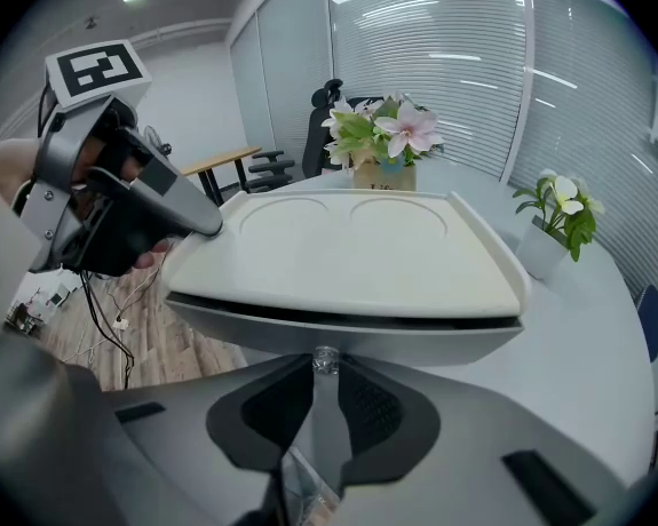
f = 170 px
What is the depth value of the point at 345,333 (centimeters)? A rough figure will do.

10 cm.

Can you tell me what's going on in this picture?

A wide-angle view from a gripper shows a white-lidded grey container on a white table with potted flowers, while a hand at the left holds another gripper device against the lid.

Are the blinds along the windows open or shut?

Mostly shut

Estimate depth: point 204,134. Answer in centimeters. A rough figure will do.

208 cm.

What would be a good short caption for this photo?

Handheld gripper at a white container

